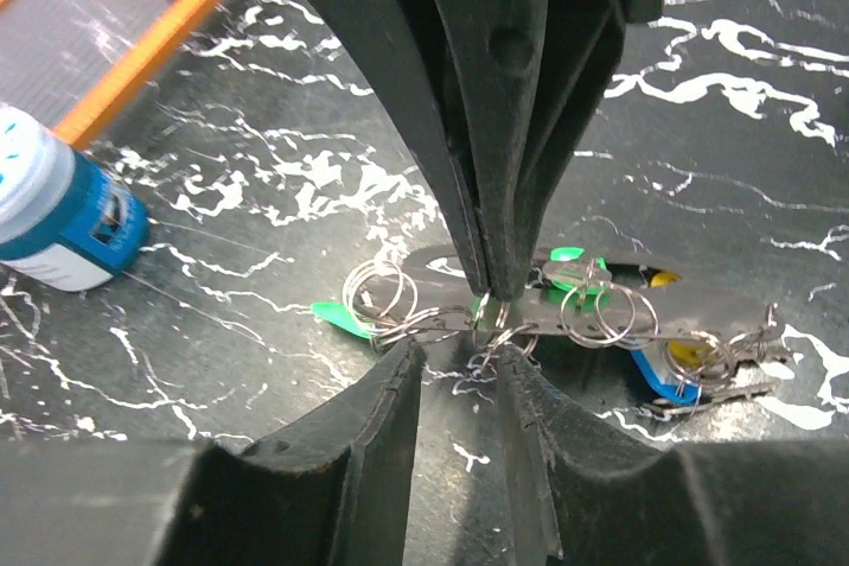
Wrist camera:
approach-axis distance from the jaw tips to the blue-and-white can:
9cm
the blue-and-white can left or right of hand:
Left
